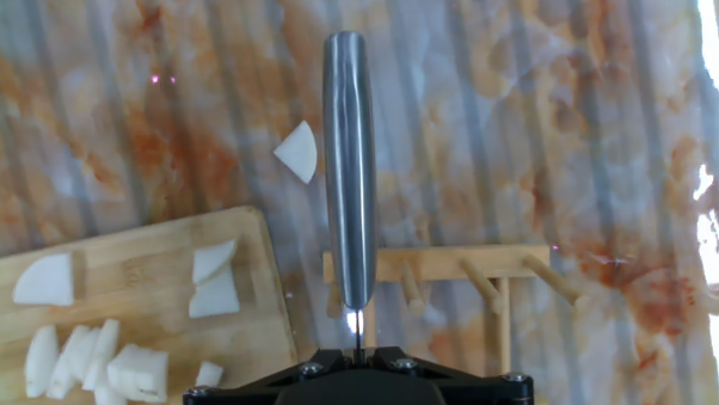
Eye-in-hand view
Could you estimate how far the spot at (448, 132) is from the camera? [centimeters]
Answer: Close to 37.8 cm.
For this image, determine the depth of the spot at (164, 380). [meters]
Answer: It's 0.364 m away.
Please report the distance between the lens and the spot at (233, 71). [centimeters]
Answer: That's 37.5 cm.
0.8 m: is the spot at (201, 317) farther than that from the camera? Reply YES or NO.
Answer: NO
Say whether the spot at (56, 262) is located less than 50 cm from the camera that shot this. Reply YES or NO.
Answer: YES
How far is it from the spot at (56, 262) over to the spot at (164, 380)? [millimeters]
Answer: Best guess: 108 mm.
